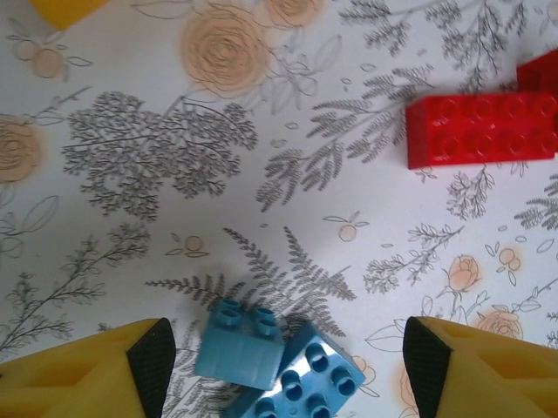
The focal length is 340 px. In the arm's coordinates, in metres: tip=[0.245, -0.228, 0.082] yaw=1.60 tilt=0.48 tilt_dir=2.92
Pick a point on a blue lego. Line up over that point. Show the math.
Blue lego: at (242, 346)
Going straight down, the gripper lands at: (268, 283)
Offset right in the picture ~ -0.013 m
Offset up in the picture ~ -0.018 m
Picture right, in the arm's axes = (cos(yaw), sin(yaw)) = (cos(1.60), sin(1.60)) = (-0.029, 1.000)
Picture up, in the arm's axes = (-sin(yaw), cos(yaw)) = (-1.000, -0.029)
Move = offset right * picture right + offset up * picture up = -0.013 * (-0.029, 1.000) + (-0.018) * (-1.000, -0.029) = (0.018, -0.012) m
New position = tip + move = (0.245, -0.228) + (0.018, -0.012) = (0.263, -0.240) m
Length of the move = sqrt(0.018**2 + (-0.012)**2) = 0.022 m
Already lined up (within 0.02 m)? 0.022 >= 0.02, so no
